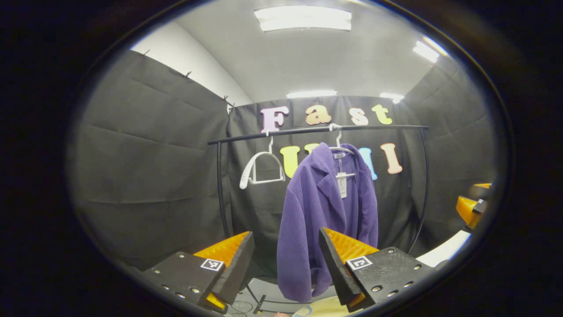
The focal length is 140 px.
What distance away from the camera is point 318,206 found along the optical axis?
0.307 metres

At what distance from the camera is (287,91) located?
2.542 m

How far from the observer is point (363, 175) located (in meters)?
0.441

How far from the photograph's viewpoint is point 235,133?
1.206 meters

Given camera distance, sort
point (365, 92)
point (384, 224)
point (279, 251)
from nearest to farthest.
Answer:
point (279, 251) → point (384, 224) → point (365, 92)

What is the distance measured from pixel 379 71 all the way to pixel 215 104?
2.753m

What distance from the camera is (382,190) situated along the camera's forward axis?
90.9cm

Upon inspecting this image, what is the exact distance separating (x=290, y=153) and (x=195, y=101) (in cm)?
95.1

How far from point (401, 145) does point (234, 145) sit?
1.558 metres

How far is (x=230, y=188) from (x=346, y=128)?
3.266 ft

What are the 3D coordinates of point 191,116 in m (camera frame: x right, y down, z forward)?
(-0.685, -0.376, 0.858)

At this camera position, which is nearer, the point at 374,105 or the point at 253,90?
the point at 374,105

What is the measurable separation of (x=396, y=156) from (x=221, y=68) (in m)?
2.501

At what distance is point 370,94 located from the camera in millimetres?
2417

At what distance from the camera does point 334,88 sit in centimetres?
240.4

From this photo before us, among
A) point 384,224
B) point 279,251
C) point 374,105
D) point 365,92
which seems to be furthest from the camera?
point 365,92

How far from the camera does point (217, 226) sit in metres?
0.910

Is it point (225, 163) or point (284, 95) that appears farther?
point (284, 95)

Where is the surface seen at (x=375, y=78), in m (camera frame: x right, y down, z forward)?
(1.825, -1.805, 1.823)

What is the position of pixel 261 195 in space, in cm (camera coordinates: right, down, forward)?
(-16.0, 30.5, 102.8)

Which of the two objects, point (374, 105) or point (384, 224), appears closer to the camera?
point (384, 224)

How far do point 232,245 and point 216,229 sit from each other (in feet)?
3.449

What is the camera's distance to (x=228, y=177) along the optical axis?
1.115m
